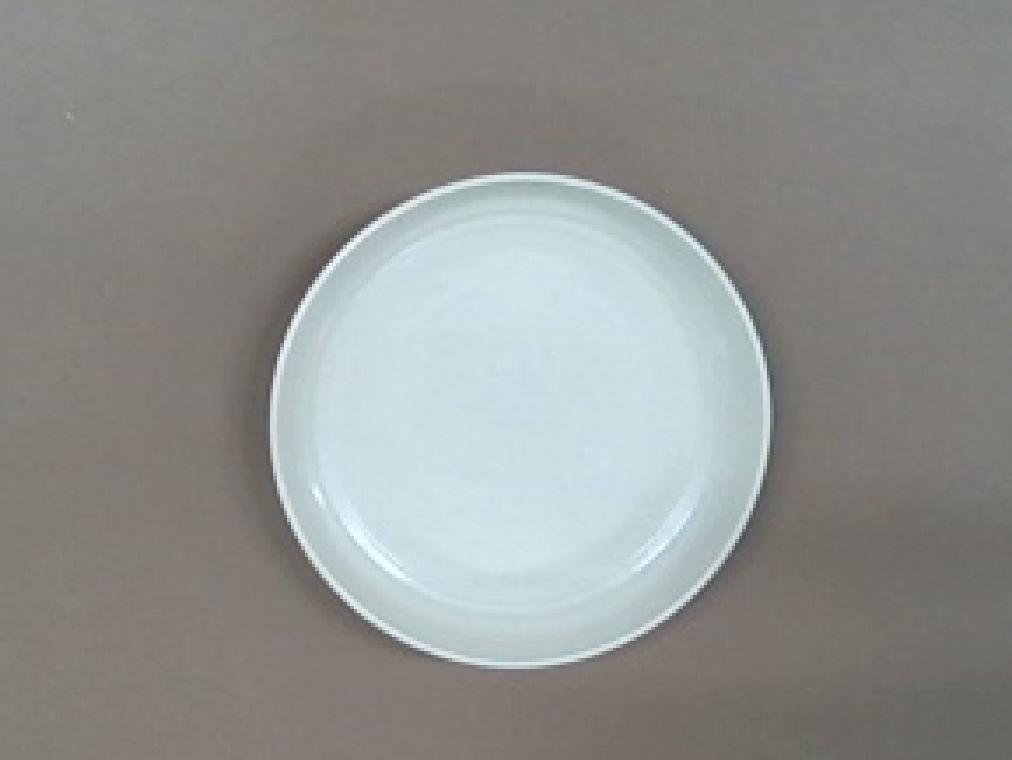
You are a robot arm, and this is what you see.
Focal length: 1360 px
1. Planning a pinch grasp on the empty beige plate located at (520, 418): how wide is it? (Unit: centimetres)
20.1 centimetres
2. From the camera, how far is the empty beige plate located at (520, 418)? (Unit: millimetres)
557 millimetres
